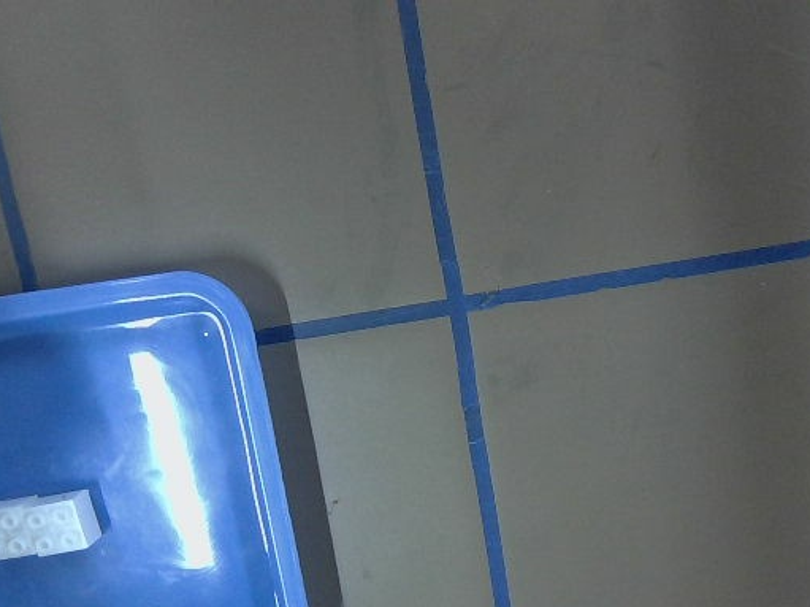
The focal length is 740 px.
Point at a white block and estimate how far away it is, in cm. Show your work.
Pixel: (59, 523)
Endpoints: (32, 496), (41, 555)
Size in pixels = √((41 - 32)² + (555 - 496)²) = 60 px
Real size ≈ 3.6 cm
Distance = focal length × real size / size in pixels = 740 × 3.6 / 60 = 44.4 cm
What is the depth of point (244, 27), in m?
0.402
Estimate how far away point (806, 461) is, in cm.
45.6
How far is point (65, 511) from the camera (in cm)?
44.0
